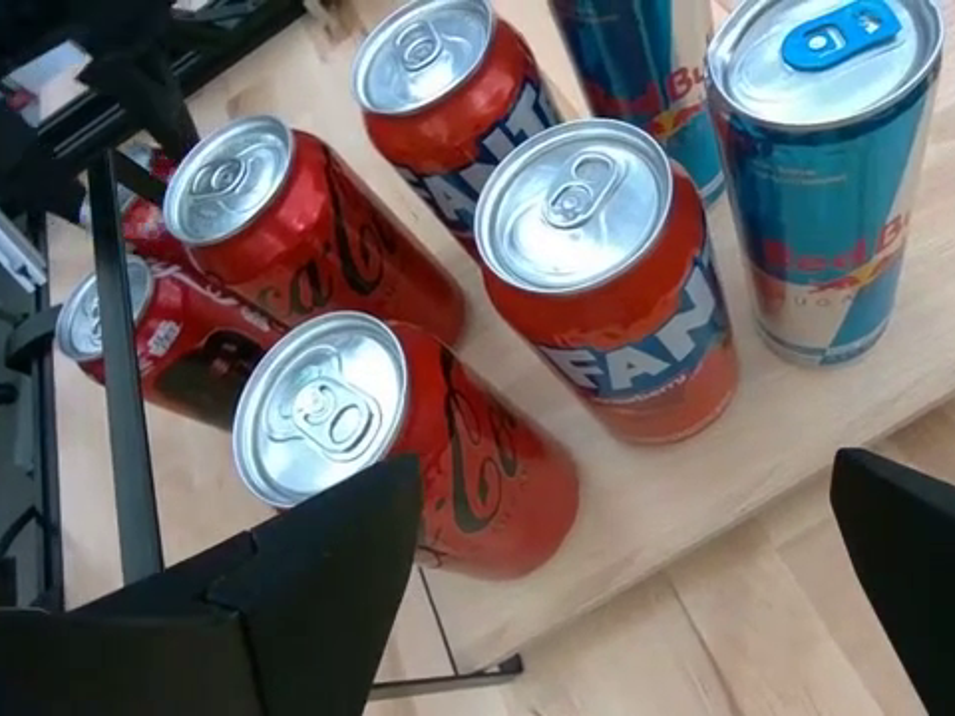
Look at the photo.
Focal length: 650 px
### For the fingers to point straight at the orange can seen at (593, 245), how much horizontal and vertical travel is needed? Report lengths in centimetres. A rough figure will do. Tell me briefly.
The offset is 1 cm left and 3 cm up.

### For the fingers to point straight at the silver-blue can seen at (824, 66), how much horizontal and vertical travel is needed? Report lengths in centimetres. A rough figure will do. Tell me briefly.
The offset is 5 cm right and 7 cm up.

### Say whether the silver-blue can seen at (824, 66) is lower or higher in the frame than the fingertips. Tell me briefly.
In the frame, the silver-blue can seen at (824, 66) appears higher than the fingertips.

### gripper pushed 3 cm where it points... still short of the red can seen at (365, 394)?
yes

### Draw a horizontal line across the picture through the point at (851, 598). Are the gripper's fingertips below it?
No.

